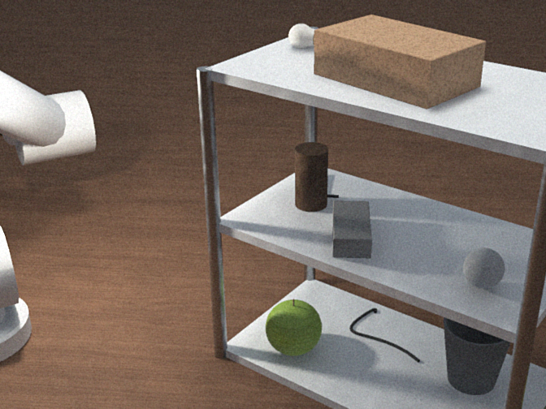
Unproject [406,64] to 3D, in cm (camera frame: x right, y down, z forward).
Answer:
(12.8, -13.4, 73.2)

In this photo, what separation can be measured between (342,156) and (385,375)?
70.7cm

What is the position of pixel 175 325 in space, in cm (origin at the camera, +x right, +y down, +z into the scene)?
(-13.8, 17.2, 109.3)

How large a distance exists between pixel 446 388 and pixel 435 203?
0.232m

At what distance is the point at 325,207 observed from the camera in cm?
96.5

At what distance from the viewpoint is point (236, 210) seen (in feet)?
3.160

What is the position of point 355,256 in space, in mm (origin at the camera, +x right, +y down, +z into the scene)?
(92, 59, 857)

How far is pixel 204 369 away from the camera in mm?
1008

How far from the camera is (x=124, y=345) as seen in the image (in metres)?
1.057

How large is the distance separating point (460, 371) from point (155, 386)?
381 mm

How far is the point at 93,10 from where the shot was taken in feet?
8.960

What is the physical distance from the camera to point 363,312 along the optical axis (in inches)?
43.04

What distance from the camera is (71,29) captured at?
2.503 metres

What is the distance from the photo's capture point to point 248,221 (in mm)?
939

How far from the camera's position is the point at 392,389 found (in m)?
0.947
